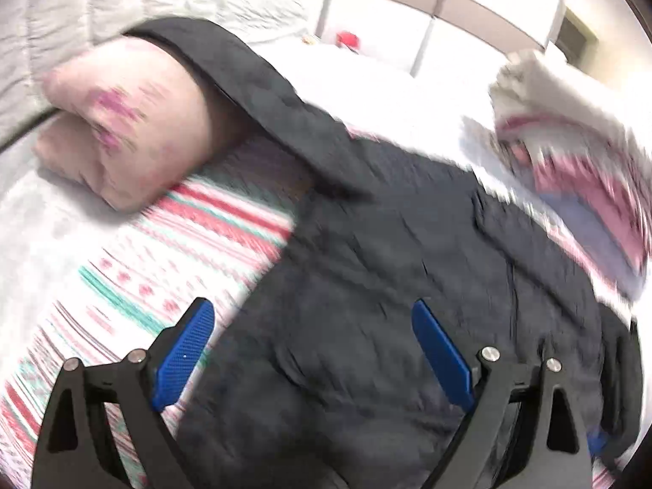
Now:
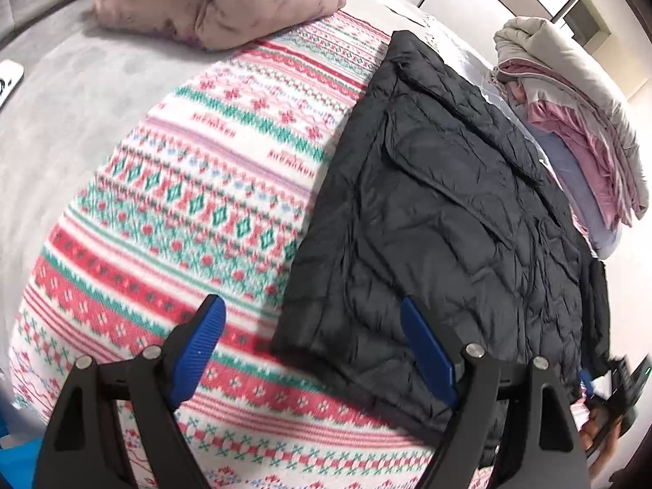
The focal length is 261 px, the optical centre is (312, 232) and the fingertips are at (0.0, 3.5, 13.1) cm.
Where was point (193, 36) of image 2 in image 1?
[101, 198]
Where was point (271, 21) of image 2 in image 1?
[164, 172]
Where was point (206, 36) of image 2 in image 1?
[109, 197]
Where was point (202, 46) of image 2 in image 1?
[110, 206]
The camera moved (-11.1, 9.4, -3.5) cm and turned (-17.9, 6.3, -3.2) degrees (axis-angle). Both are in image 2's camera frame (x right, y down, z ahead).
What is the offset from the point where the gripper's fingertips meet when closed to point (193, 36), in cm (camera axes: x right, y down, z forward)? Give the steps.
Same point in image 1: (101, 198)
Lens distortion: too large to triangulate
Depth ≈ 18.4 cm
Right of the camera ≈ -11.8 cm
Down from the camera ≈ -19.5 cm
From the fingertips = (right, down, depth) - fingertips = (-11.8, -19.5, 18.4) - (0.0, 3.5, 13.1) = (-11.8, -23.0, 5.3) cm
Is that point where the fingertips would close? no
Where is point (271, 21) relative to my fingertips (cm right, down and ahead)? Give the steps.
Same point in image 1: (164, 172)
Lens distortion: too large to triangulate
Depth ≈ 20.0 cm
Right of the camera ≈ -4.2 cm
Down from the camera ≈ -21.7 cm
From the fingertips = (right, down, depth) - fingertips = (-4.2, -21.7, 20.0) - (0.0, 3.5, 13.1) = (-4.2, -25.2, 6.9) cm
Is that point where the fingertips would close? no
